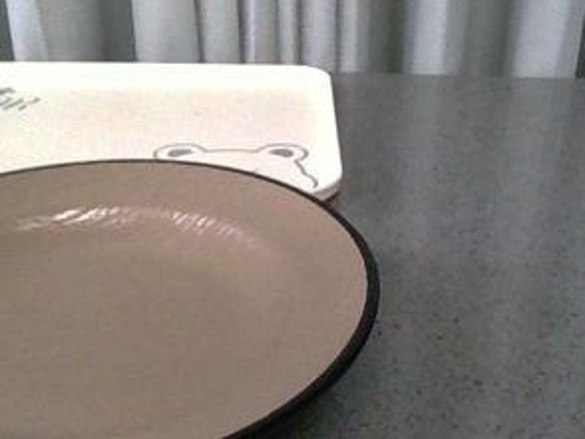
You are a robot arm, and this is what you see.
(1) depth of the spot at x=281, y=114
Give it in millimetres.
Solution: About 619 millimetres.
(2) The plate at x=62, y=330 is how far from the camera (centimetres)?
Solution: About 32 centimetres.
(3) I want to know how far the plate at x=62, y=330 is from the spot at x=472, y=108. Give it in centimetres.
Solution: About 42 centimetres.
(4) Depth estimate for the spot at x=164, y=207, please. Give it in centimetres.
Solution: About 38 centimetres.
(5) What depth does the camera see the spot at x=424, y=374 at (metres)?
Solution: About 0.32 metres.
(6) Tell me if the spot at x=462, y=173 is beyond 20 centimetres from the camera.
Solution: Yes.
